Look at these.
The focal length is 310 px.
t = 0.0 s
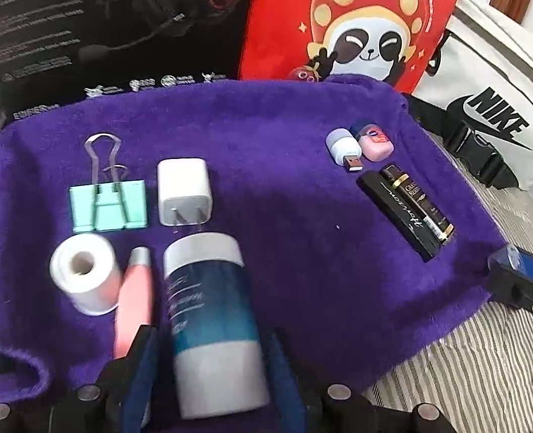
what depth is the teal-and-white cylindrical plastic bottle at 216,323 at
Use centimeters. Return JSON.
{"result_cm": 10.9}
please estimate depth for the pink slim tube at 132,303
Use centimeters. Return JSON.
{"result_cm": 12.5}
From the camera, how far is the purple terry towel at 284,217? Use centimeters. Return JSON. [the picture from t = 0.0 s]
{"result_cm": 19.2}
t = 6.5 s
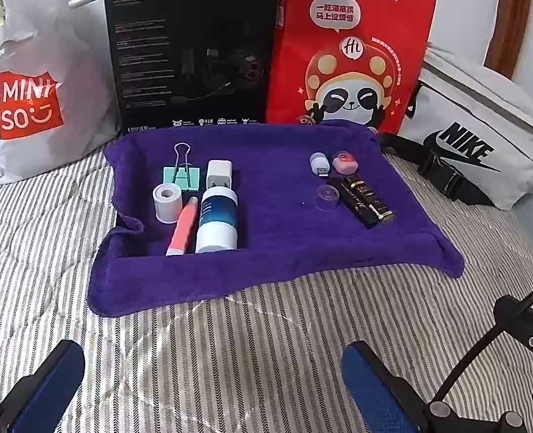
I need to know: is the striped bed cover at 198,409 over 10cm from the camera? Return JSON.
{"result": true}
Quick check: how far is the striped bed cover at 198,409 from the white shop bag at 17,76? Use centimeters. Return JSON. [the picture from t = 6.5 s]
{"result_cm": 37.5}
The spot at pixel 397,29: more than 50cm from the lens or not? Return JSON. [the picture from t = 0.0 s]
{"result": false}
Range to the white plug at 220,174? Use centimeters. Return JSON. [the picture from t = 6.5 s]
{"result_cm": 32.9}
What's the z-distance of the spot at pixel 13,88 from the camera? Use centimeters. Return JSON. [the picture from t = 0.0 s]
{"result_cm": 16.4}
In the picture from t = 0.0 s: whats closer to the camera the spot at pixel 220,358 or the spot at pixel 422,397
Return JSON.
{"result": "spot at pixel 220,358"}
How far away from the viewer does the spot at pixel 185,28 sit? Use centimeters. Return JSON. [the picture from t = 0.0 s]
{"result_cm": 20.5}
